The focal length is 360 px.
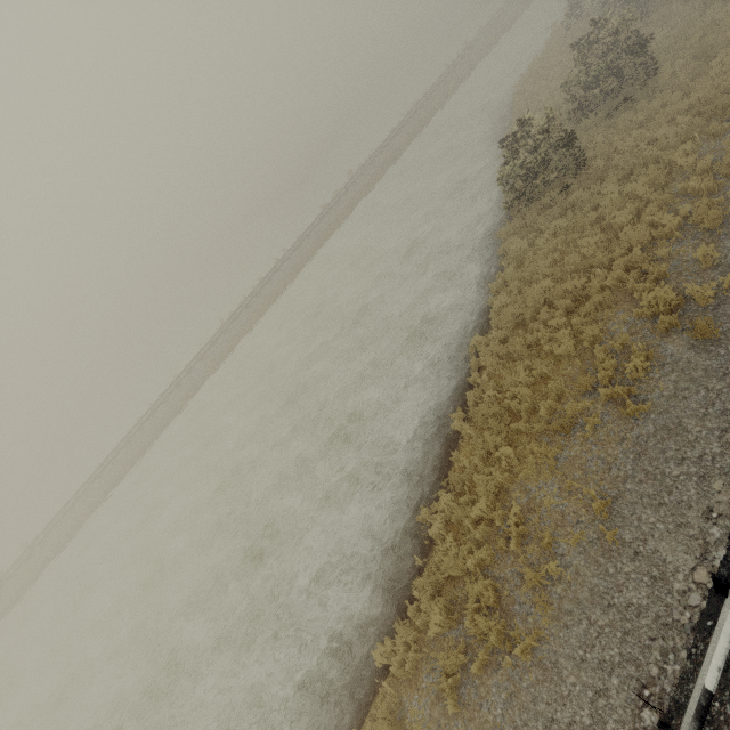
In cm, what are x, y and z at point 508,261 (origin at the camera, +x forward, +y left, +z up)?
(1330, -521, 376)

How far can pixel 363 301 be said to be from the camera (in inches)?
800

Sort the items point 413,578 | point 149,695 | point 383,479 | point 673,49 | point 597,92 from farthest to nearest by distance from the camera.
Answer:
1. point 673,49
2. point 597,92
3. point 149,695
4. point 383,479
5. point 413,578

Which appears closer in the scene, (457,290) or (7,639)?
(457,290)

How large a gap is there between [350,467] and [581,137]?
16713 millimetres

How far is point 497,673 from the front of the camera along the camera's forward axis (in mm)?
6586

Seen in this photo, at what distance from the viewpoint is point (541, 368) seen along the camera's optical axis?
32.2ft

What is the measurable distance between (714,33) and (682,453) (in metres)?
17.3

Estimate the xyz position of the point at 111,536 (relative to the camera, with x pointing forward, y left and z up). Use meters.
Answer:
(22.89, 15.92, -10.77)

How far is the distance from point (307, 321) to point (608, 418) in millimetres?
18613

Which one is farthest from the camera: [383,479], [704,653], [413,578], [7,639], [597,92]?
[7,639]

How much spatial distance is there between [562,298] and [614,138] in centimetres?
835

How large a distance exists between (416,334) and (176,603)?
1453 centimetres

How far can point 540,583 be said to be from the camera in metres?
7.02

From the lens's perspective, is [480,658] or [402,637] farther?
[402,637]

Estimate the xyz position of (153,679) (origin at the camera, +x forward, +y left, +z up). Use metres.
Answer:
(12.78, 7.41, -11.00)

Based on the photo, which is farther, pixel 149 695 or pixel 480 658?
pixel 149 695

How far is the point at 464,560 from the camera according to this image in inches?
316

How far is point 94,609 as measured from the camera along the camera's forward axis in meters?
18.6

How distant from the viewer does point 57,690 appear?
16.1m
